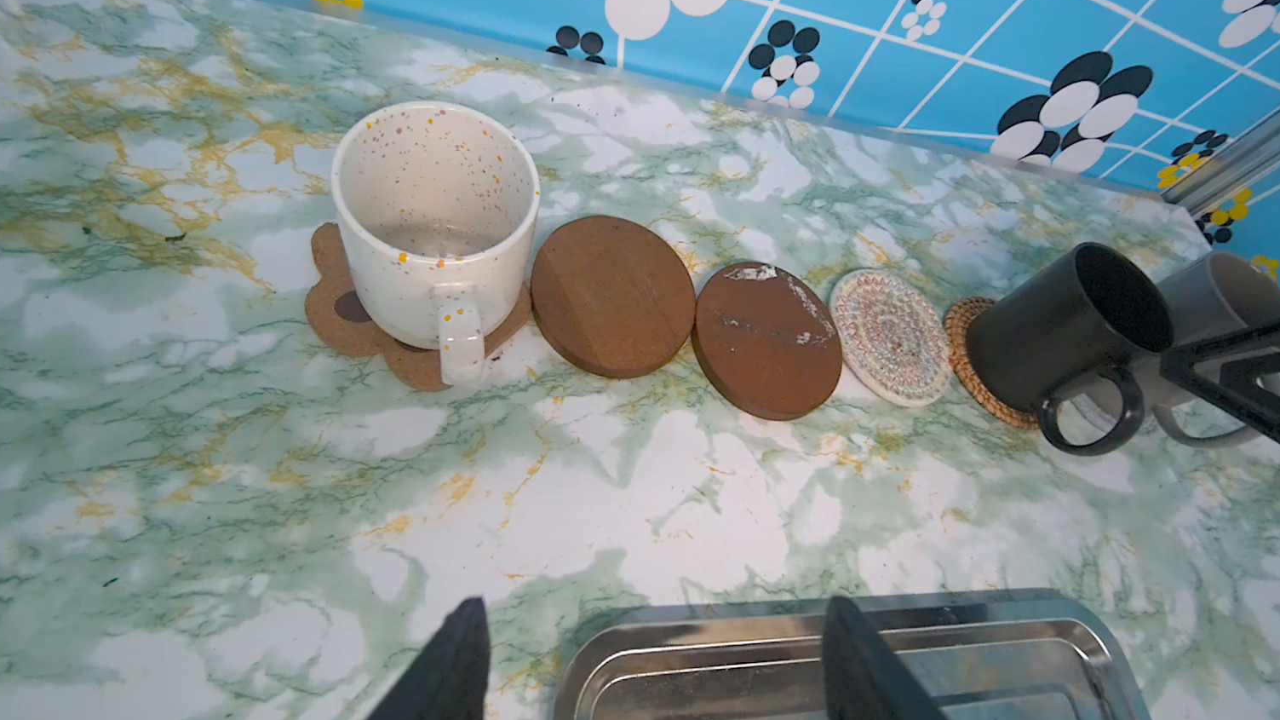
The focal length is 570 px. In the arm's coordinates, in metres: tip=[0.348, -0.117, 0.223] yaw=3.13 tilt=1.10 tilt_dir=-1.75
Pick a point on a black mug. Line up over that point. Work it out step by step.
Black mug: pixel (1080, 322)
Where the gripper would land: (509, 690)
Error right in the picture ≈ 0.324 m
Error up in the picture ≈ 0.181 m
Picture right, in the arm's axes = (cos(yaw), sin(yaw)) = (cos(3.13), sin(3.13)) = (-1.000, 0.012)
Picture up, in the arm's axes = (-sin(yaw), cos(yaw)) = (-0.012, -1.000)
Move = error right * picture right + error up * picture up = 0.324 * (-1.000, 0.012) + 0.181 * (-0.012, -1.000) = (-0.326, -0.177) m
Target = tip + move = (0.348, -0.117) + (-0.326, -0.177) = (0.022, -0.294) m
Distance to move = sqrt((-0.326)^2 + (-0.177)^2) = 0.371 m
Lined up before the move (within 0.02 m)? 0.371 >= 0.02, so no
